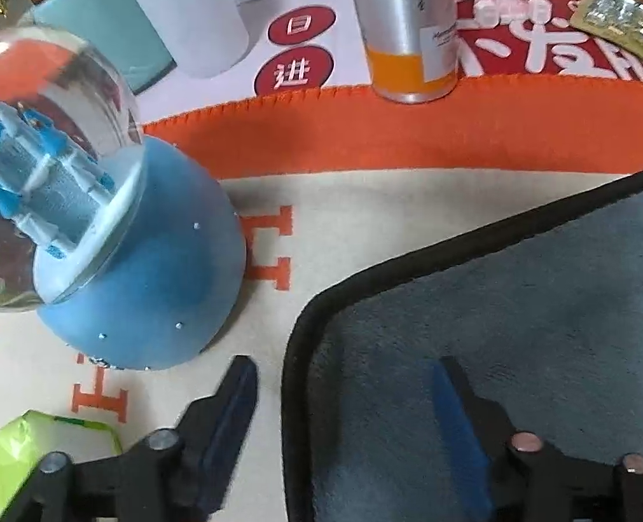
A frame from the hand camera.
(1) Quick one: depth of pixel (14, 136)? I need it in centimeters. Format: JSON
Solution: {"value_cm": 9.0}
(2) Quick one: depth of pixel (460, 429)? I need it in centimeters. Format: JSON
Solution: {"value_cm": 8.3}
(3) Quick one: depth of pixel (169, 68)? I need it in centimeters. Format: JSON
Solution: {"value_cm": 28.4}
(4) Quick one: depth of pixel (587, 66)? I need it in centimeters. Format: JSON
Solution: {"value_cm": 18.6}
(5) Quick one: depth of pixel (117, 390)? I need it in centimeters. Format: JSON
Solution: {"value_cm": 17.2}
(6) Quick one: depth of pixel (46, 322)? I need it in centimeters. Format: JSON
Solution: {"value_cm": 12.6}
(7) Distance of pixel (94, 231) from the lens? I need it in centimeters. Format: JSON
Solution: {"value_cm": 11.2}
